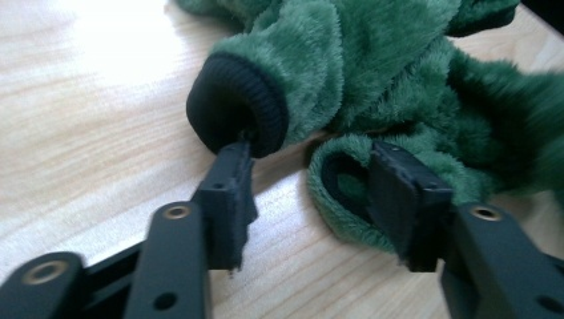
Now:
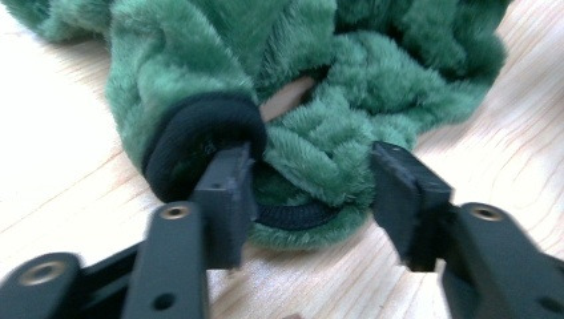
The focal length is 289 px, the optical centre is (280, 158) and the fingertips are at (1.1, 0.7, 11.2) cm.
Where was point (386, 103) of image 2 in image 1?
[471, 156]
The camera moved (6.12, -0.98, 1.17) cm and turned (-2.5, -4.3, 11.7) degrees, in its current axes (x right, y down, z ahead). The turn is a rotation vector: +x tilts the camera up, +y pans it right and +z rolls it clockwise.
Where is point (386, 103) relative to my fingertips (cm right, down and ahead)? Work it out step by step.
Match in image 1: (471, 156)
Lens distortion: small
Corrected for the turn = (471, 156) rotated by (2.5, 4.3, -11.7) degrees = (499, 100)
Parallax in x = 499 - 386 = 113 px
Pixels from centre = 499 - 280 = 219 px
Depth = (focal length * move right - pixels from centre * move ahead) / parallax = (289 * 6.12 - 219 * 1.17) / 113 = (1768.68 - 256.23) / 113 = 1512.45 / 113 = 13.4 cm
Right of the camera = (x - centre x) * depth / focal length = (386 - 280) * 13.4 / 289 = 4.9 cm
Down from the camera = (y - centre y) * depth / focal length = (103 - 158) * 13.4 / 289 = -2.6 cm
Offset = (right, down, depth) - fingertips = (4.9, -2.6, 13.4) - (1.1, 0.7, 11.2) = (3.8, -3.3, 2.2) cm
Would closing now pinch that exact spot? no
